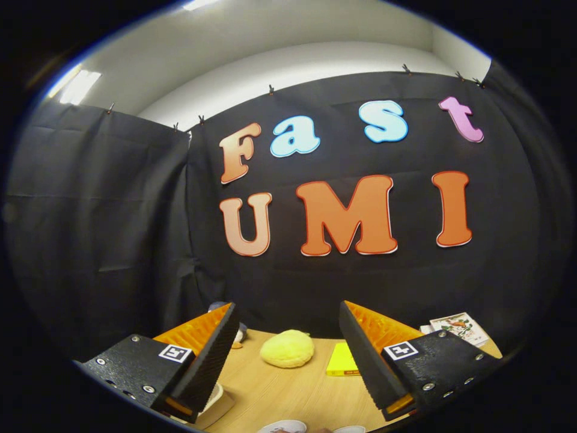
* **camera depth of the spot at pixel 244,361:** 18.1 inches.
* **straight-line distance the spot at pixel 244,361 to the spot at pixel 448,291:** 29.4 inches.
* **the spot at pixel 183,117 depth value:** 58.6 inches.
* **viewer distance to the spot at pixel 297,150:** 31.5 inches.
* **real distance the spot at pixel 183,117 to the spot at pixel 424,118:** 76.0 inches.
